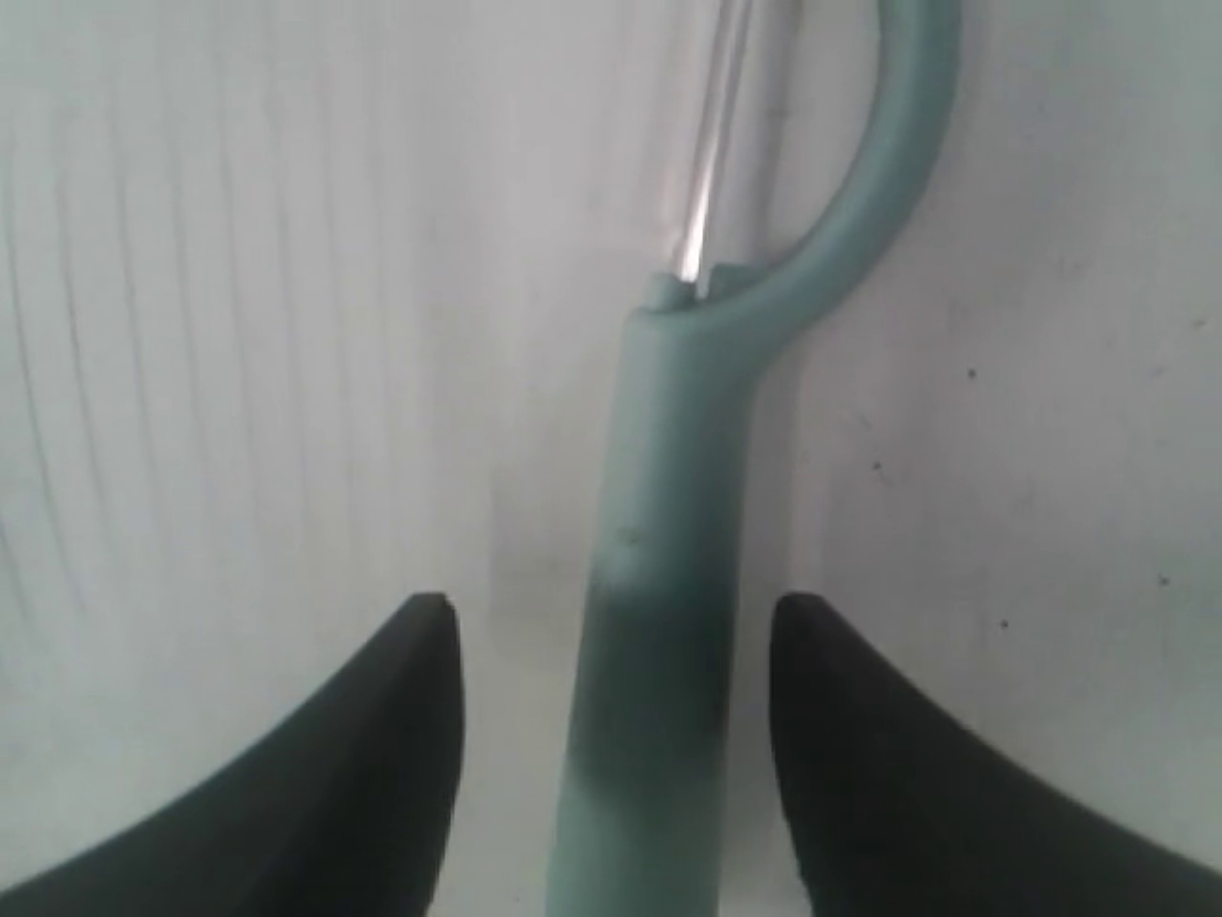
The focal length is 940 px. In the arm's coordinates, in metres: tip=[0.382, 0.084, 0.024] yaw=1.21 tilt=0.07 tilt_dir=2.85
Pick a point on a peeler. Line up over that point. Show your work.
Peeler: pixel (659, 556)
Spot straight below the gripper: (620, 682)
Error right in the image ≈ 0.004 m
Error up in the image ≈ 0.017 m
Image right, in the arm's axes = (cos(yaw), sin(yaw)) = (cos(1.21), sin(1.21)) = (0.353, 0.936)
Image up, in the arm's axes = (-sin(yaw), cos(yaw)) = (-0.936, 0.353)
Move = error right × image right + error up × image up = 0.004 × (0.353, 0.936) + 0.017 × (-0.936, 0.353) = (-0.015, 0.010) m
New position = tip + move = (0.382, 0.084) + (-0.015, 0.010) = (0.367, 0.094) m
Distance to move = √((-0.015)² + 0.010²) = 0.018 m
Lined up already (within 0.02 m)? 0.018 < 0.02, so yes
